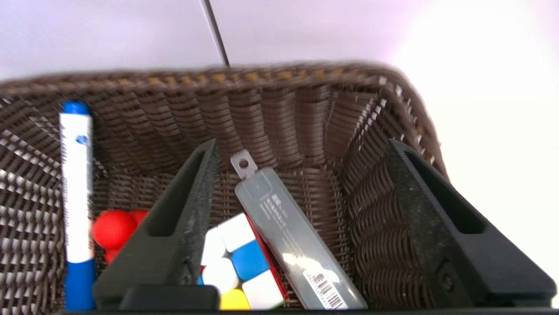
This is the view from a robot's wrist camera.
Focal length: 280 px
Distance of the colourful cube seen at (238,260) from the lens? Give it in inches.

6.3 inches

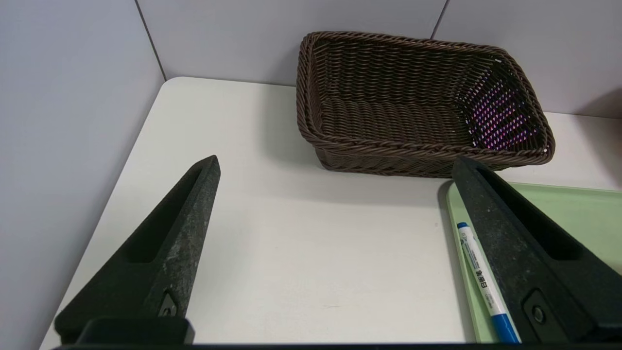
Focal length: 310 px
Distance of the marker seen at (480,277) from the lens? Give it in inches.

13.8 inches

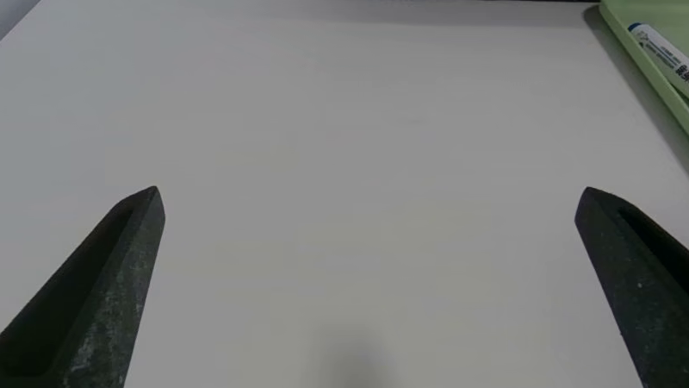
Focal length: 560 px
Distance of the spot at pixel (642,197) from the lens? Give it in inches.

11.0 inches

